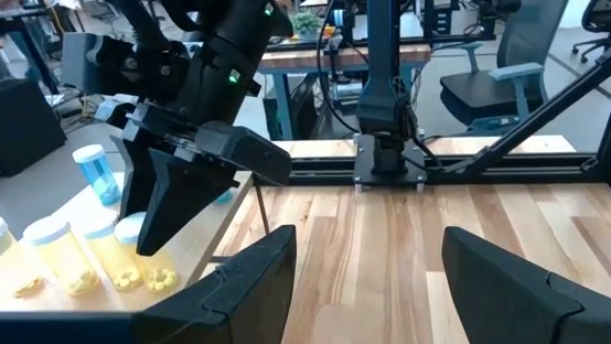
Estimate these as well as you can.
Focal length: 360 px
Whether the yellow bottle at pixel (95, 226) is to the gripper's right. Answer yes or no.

No.

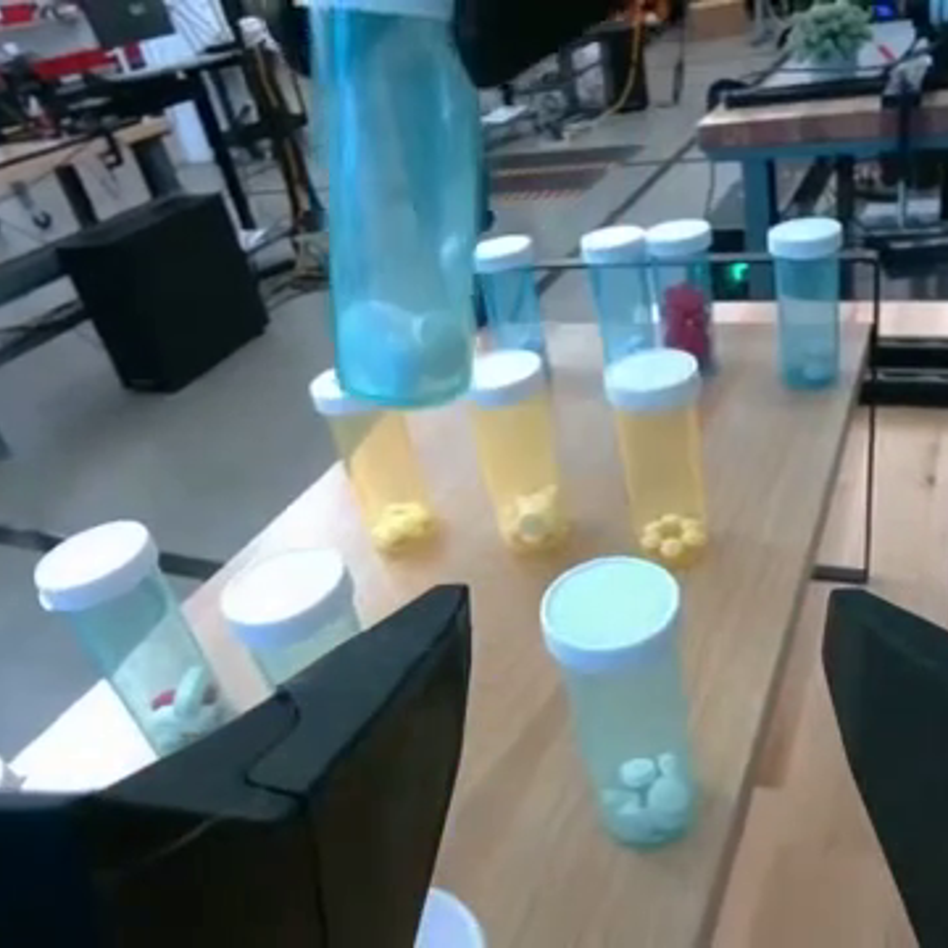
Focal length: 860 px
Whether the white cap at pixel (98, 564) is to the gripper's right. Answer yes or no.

No.

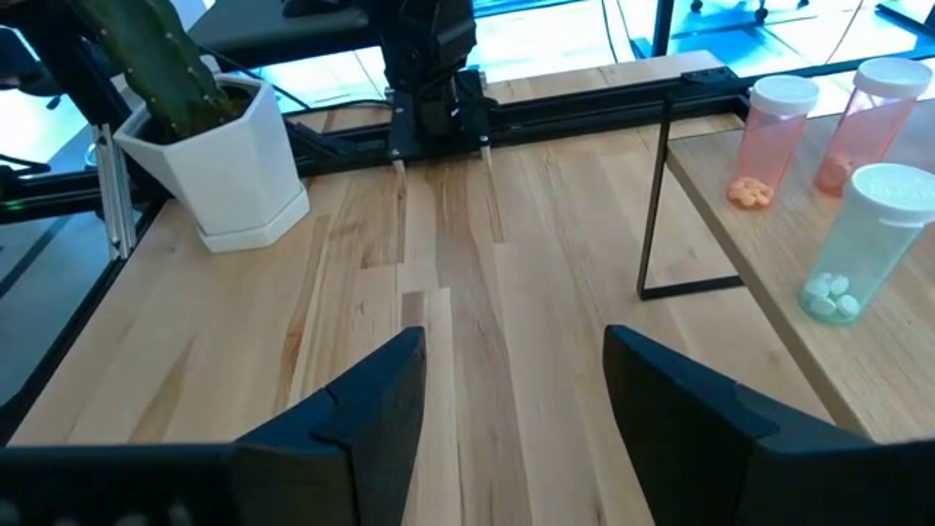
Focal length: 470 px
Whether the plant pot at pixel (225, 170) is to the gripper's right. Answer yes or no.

No.

